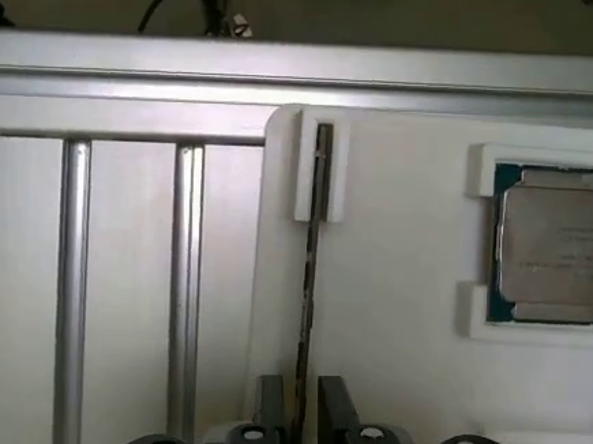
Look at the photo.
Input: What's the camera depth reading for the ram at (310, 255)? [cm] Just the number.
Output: 16.8
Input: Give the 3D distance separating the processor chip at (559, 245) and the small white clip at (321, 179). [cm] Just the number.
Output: 8.3
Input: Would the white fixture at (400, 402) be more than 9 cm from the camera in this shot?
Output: Yes.
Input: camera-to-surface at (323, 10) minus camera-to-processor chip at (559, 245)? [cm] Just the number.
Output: 86.0
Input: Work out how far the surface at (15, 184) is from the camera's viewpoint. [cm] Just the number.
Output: 18.1
